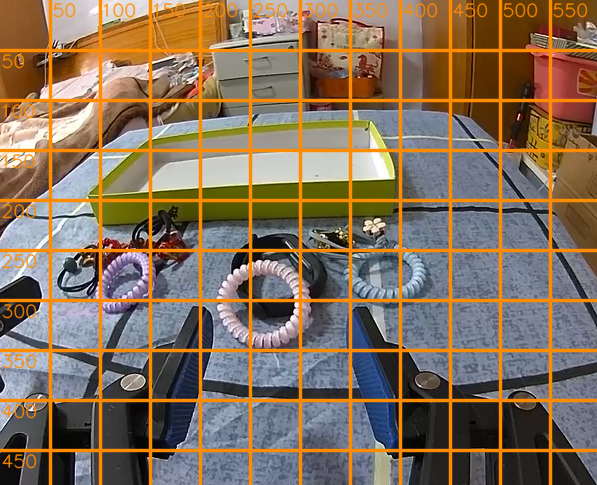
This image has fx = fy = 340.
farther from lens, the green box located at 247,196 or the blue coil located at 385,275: the green box
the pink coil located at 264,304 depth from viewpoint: 7.7 in
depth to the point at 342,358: 6.7 in
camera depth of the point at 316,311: 7.8 in
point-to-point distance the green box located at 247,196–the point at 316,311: 4.4 in
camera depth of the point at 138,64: 65.9 in
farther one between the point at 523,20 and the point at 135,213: the point at 523,20
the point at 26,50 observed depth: 59.0 in
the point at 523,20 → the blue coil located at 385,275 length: 44.1 in
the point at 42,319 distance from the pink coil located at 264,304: 6.5 in
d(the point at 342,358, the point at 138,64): 83.1 in
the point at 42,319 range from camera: 7.5 in
